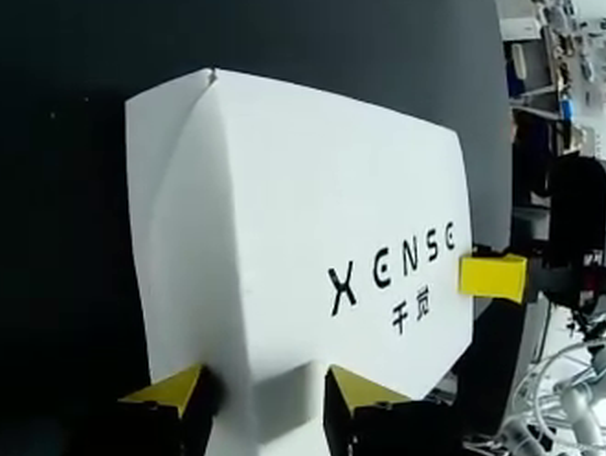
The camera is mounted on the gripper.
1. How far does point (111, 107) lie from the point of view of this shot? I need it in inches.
It's roughly 4.3 inches from the lens.
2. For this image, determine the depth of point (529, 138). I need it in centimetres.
Around 356.2 centimetres.
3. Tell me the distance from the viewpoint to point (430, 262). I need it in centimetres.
The depth is 17.6 centimetres.
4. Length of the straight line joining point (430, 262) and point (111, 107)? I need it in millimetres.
My estimate is 149 millimetres.
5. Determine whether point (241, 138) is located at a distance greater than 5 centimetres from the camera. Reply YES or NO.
YES
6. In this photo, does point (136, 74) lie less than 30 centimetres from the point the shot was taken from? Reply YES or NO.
YES
